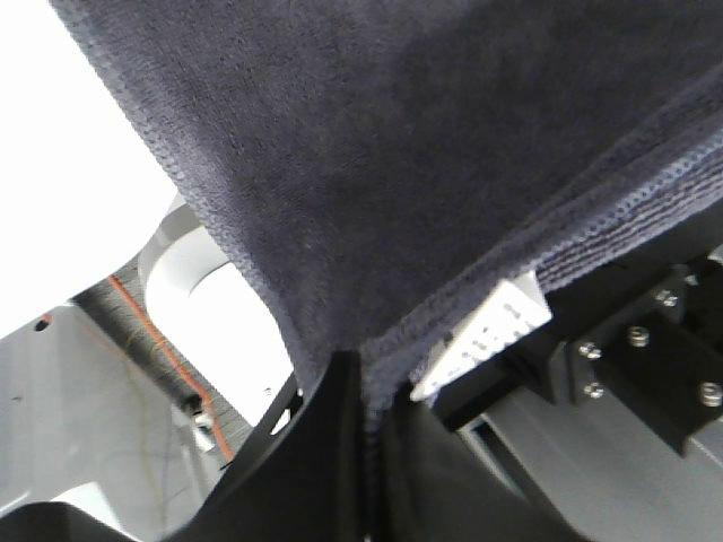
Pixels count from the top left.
**Question:** the camera and pixel (200, 410) more than 0.5 metres apart? Answer yes or no.
**Answer:** yes

**Question:** Judging from the image, how far is pixel (50, 457) from pixel (23, 38)? No need to be exact.
**Answer:** 0.72 metres

**Question:** Pixel (564, 297) is how far from the camera? No need to be exact.
**Answer:** 0.30 metres

**Question:** Which is at a greater distance from the camera, pixel (660, 454) or pixel (50, 457)?
**Answer:** pixel (50, 457)

**Question:** Between pixel (57, 102) and pixel (200, 410), what's the distance? No need to be exact.
**Answer:** 1.02 metres

**Question:** Which of pixel (307, 501) and pixel (23, 38) is at the front, depth-wise?
**Answer:** pixel (307, 501)

**Question:** Give me the range from the camera to pixel (57, 102). No need to be exact.
**Answer:** 0.16 metres

**Question:** What is the direct line distance between pixel (307, 501) and pixel (660, 454)? No need to be exact.
**Answer:** 0.36 metres

